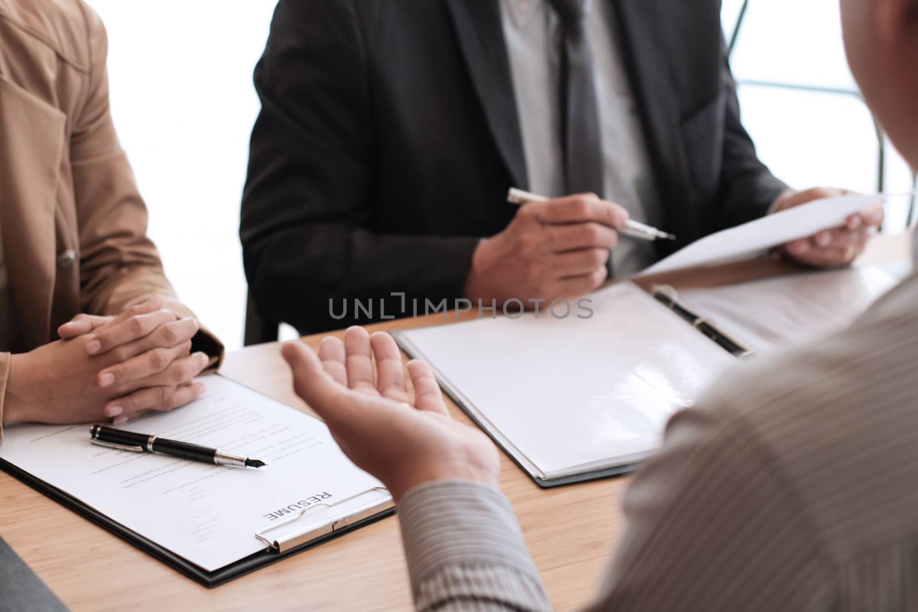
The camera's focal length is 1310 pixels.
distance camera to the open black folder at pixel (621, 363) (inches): 40.4
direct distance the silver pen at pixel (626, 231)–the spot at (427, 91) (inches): 10.0
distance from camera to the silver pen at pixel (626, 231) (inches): 45.0
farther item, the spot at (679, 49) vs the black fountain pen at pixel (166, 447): spot at (679, 49)
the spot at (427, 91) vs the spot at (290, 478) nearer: spot at (290, 478)
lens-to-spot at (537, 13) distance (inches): 50.9
